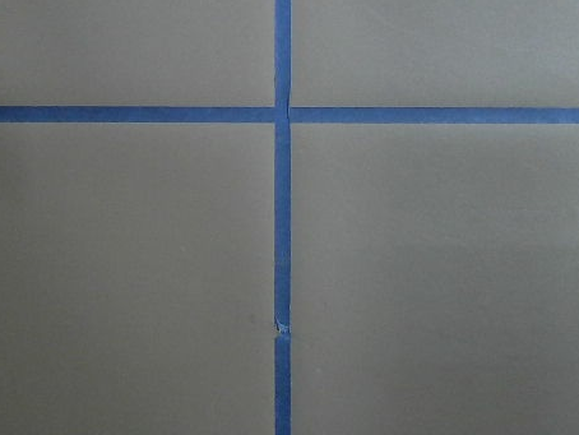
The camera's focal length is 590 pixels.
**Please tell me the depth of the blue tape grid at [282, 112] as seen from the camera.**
36.9 centimetres

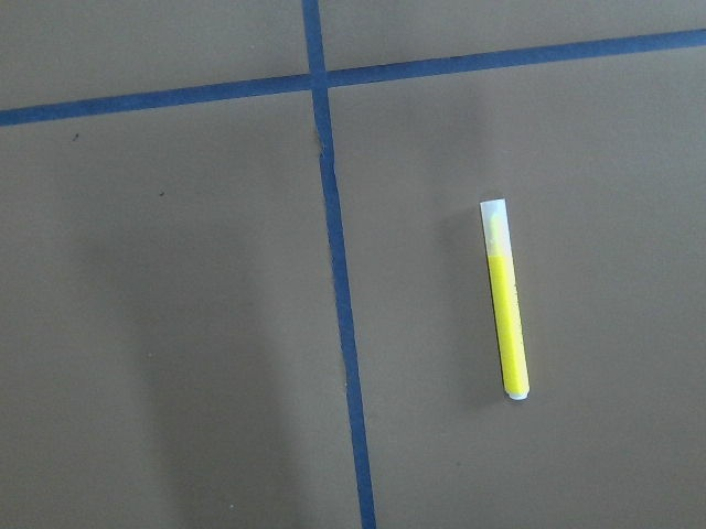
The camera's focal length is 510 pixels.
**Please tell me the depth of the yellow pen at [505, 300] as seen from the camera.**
33.5 centimetres

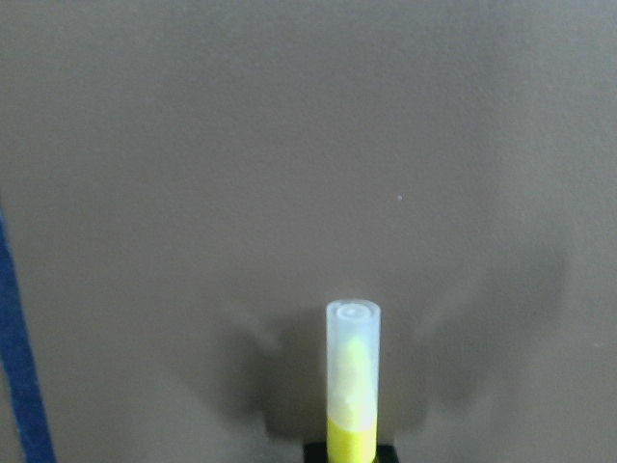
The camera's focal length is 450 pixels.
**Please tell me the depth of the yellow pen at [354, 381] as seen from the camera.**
13.0 centimetres

